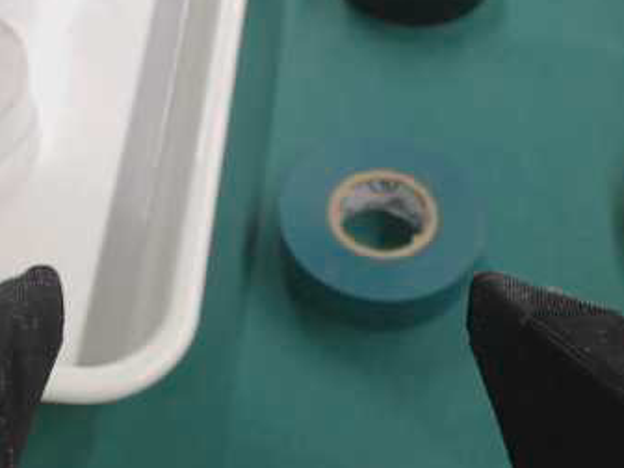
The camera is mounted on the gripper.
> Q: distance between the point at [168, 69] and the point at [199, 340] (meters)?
Straight line: 0.127 meters.
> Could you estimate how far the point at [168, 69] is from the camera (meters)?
Roughly 0.472 meters from the viewpoint.
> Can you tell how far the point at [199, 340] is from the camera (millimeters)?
Depth: 398 millimeters.
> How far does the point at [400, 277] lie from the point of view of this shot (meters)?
It's roughly 0.397 meters from the lens.
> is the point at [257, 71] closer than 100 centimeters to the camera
yes
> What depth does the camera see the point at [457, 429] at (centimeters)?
Maybe 38.4 centimeters.
